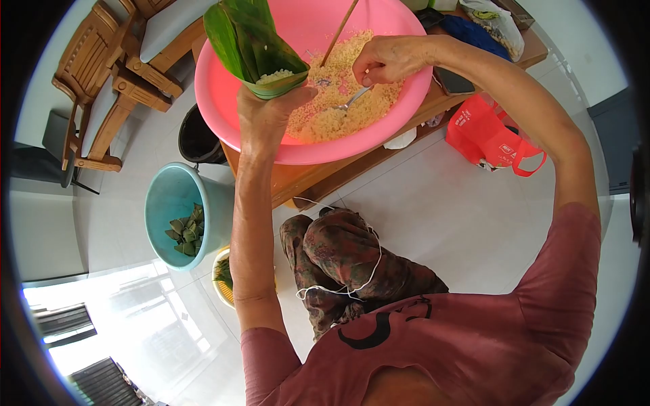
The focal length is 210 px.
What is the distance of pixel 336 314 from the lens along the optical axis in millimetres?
422

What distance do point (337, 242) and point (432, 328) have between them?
0.735 feet

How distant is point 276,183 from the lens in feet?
1.122

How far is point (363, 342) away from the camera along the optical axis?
0.782ft

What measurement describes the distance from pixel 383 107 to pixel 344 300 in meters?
0.391

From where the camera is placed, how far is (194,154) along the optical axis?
1.911 feet

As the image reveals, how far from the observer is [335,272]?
0.375m

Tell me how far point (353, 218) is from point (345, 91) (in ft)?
0.848

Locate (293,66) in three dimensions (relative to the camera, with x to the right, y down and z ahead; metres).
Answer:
(-0.039, -0.145, 0.200)

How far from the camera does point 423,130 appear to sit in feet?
2.203

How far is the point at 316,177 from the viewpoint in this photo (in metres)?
0.359

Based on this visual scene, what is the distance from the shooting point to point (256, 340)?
0.191 m

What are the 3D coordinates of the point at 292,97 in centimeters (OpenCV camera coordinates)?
(-3.6, -9.9, 19.1)

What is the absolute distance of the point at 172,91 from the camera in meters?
0.873

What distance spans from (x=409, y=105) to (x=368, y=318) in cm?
30.8

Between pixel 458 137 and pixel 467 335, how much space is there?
73.1cm

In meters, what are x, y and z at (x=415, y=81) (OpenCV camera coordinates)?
(0.113, -0.149, 0.225)
